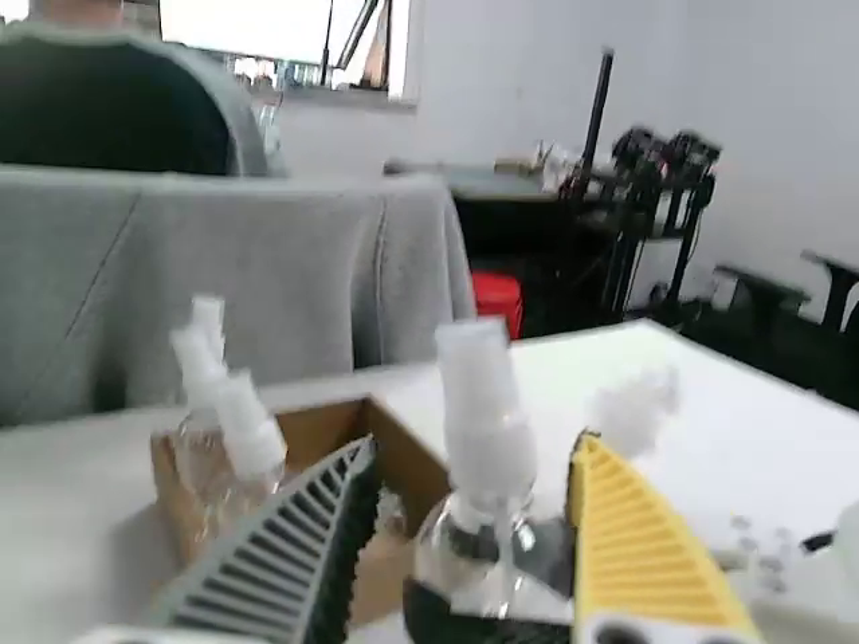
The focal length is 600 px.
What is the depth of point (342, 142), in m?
2.204
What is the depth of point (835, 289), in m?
1.715
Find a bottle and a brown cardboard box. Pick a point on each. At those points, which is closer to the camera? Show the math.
Bottle: at (255, 443), depth ≈ 25.2 cm
Brown cardboard box: at (317, 430), depth ≈ 44.1 cm
Compare the depths: 25.2 < 44.1
Answer: bottle
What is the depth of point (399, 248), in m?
0.557
